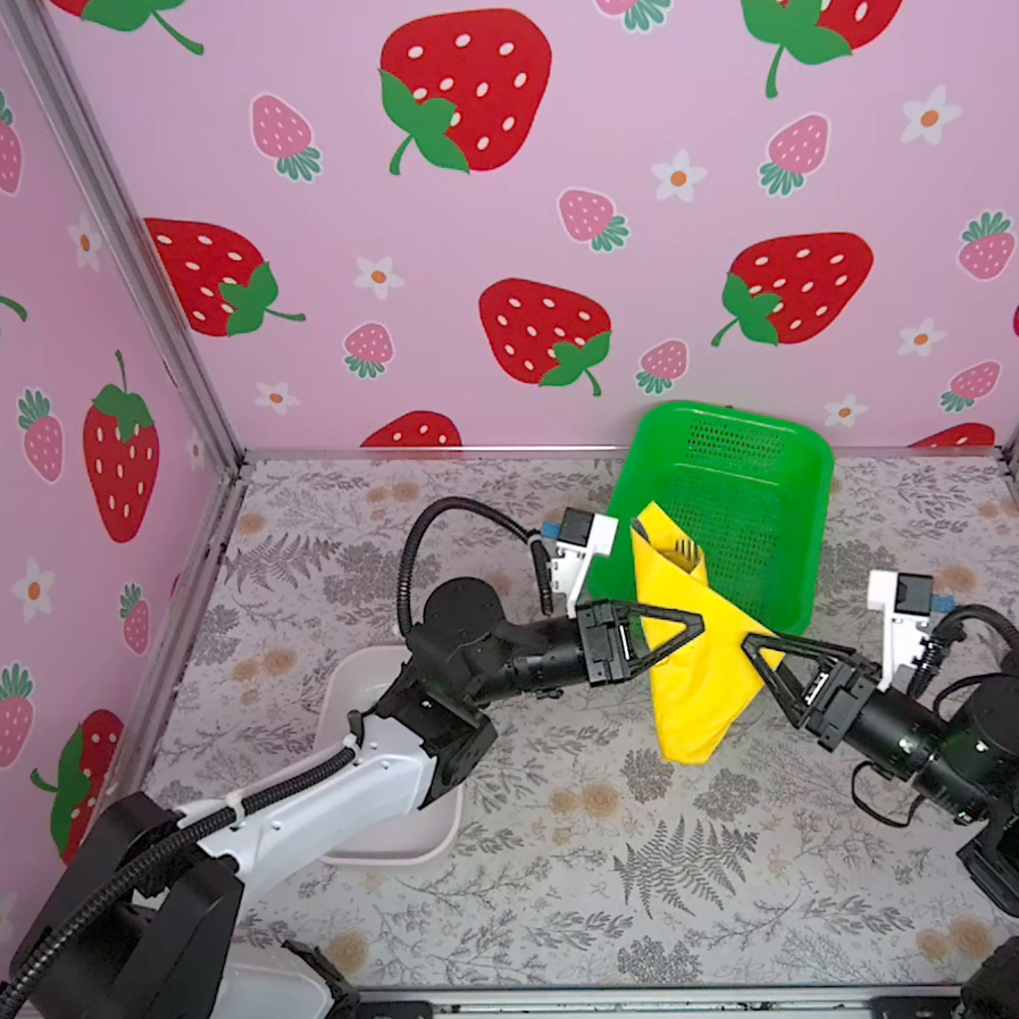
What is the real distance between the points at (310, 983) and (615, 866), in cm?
33.7
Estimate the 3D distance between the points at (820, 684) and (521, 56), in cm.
69.7
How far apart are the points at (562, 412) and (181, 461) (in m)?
0.549
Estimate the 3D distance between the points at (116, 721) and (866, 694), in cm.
86.8
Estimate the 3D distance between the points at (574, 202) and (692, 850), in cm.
74.9
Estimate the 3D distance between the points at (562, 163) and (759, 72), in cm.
23.2
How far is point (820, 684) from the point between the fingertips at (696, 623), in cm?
11.2
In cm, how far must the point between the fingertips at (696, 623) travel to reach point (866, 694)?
14.8
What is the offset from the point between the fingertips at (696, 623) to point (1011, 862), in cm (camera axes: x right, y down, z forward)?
19.2, 14.6, -13.2
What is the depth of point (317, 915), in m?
0.834
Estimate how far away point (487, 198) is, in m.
0.965
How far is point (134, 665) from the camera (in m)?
1.034
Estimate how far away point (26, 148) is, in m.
0.828
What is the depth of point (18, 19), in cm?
79.2
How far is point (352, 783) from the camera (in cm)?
54.2
